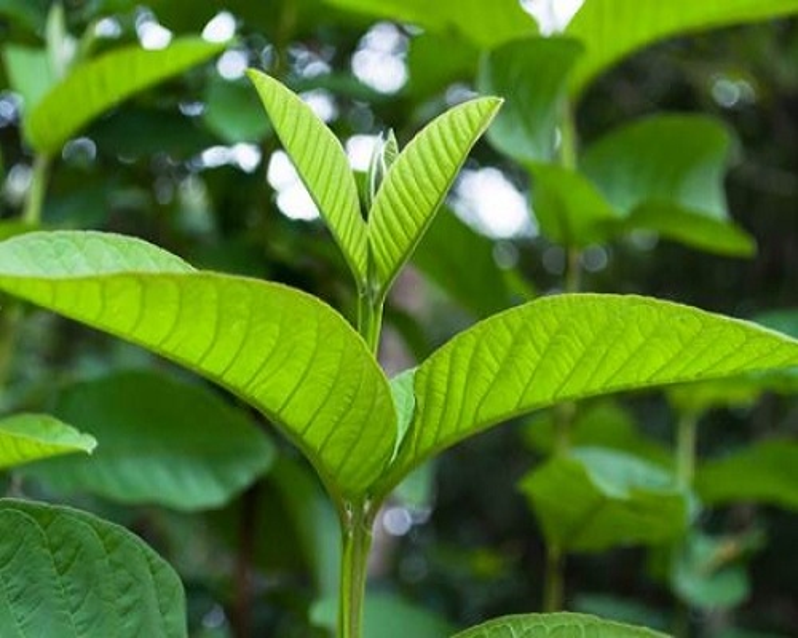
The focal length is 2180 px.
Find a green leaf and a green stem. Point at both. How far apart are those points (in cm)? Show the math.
Green leaf: pixel (158, 442), depth ≈ 68.9 cm
Green stem: pixel (37, 190), depth ≈ 68.4 cm
Offset in the image plane ≈ 8.8 cm
Depth offset = 68.9 − 68.4 = 0.5 cm
Straight-line distance = √(offset in the image plane² + depth offset²) = √(8.8² + 0.5²) = 8.8 cm
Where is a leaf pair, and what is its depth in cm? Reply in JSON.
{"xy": [396, 189], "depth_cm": 49.9}
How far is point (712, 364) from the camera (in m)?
0.488
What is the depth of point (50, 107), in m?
0.662
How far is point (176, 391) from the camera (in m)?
0.694
